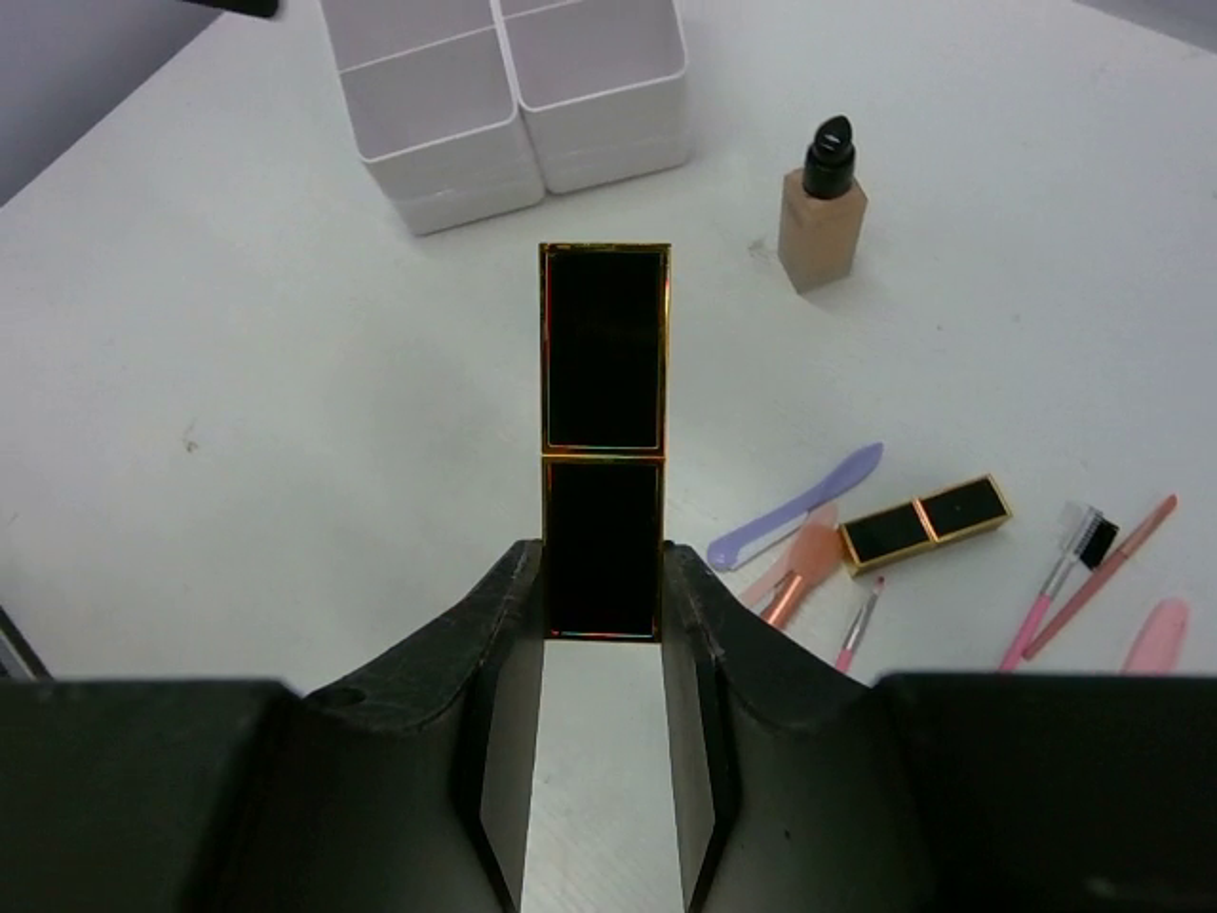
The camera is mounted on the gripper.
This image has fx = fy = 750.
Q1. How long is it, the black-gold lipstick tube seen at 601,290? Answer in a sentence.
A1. It comes to about 7.1 cm.

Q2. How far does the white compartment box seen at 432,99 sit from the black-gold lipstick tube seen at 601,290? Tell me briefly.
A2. Roughly 36.3 cm in a straight line.

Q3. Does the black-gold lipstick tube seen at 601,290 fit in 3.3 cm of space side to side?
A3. Yes.

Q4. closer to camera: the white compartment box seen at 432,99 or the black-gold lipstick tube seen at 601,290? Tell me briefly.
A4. Should be the black-gold lipstick tube.

